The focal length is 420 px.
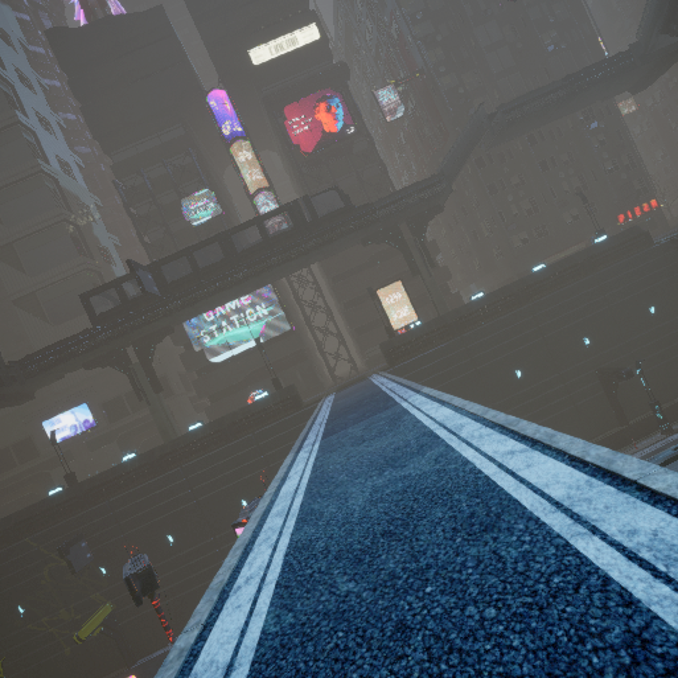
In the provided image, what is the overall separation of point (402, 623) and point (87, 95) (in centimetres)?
5691

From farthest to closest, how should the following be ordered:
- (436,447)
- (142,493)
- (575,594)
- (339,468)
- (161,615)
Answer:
(142,493) > (161,615) > (339,468) > (436,447) > (575,594)

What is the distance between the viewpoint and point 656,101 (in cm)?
7224

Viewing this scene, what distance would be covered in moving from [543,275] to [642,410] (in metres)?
13.5

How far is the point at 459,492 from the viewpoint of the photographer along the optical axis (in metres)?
4.88

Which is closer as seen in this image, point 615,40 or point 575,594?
point 575,594

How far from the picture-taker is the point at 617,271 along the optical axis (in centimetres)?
3295

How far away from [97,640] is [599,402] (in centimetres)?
4288

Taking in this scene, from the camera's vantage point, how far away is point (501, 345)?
32.9 m

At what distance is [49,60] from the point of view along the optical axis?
74.8 metres

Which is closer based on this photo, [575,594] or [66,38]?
[575,594]

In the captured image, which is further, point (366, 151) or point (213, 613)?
point (366, 151)

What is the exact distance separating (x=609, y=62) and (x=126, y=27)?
4632 cm

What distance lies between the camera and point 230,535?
32.5 meters

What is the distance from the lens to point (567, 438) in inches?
192

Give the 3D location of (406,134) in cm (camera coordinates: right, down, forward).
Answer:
(930, -2752, 5757)

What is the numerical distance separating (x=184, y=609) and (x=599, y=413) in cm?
3600

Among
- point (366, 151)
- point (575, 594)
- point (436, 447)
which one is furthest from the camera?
point (366, 151)

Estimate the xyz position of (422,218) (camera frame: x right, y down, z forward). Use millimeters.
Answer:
(7456, -10522, 37236)

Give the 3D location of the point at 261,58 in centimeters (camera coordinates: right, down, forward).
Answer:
(-784, -2875, 4518)

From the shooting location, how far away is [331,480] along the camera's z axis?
8.09 meters

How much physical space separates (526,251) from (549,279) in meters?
10.7

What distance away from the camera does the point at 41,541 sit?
32812 millimetres
